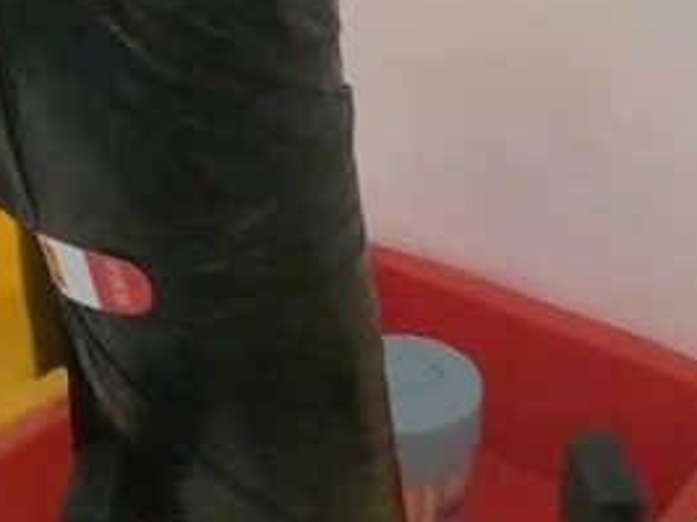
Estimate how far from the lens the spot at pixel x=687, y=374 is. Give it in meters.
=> 0.361 m.
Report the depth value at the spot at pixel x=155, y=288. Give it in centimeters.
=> 13.6 cm.
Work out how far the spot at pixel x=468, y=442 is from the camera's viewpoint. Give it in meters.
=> 0.307 m.
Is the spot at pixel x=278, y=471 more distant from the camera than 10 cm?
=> Yes.
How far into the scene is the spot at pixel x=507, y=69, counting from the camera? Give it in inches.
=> 15.2 in.
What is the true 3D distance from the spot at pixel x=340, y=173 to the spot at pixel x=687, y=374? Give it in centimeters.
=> 25.6 cm.
